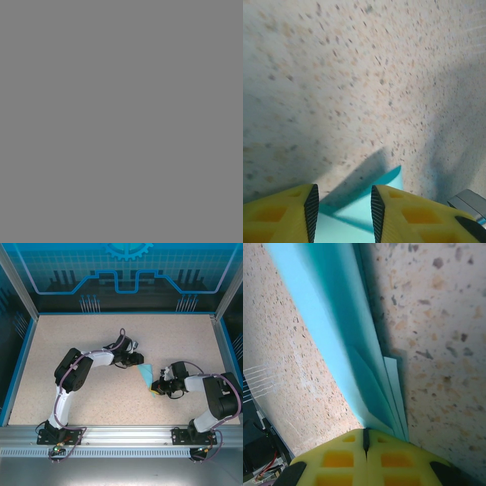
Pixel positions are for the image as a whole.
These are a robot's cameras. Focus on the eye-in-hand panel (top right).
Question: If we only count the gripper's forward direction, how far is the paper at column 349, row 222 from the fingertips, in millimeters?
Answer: 9mm more.

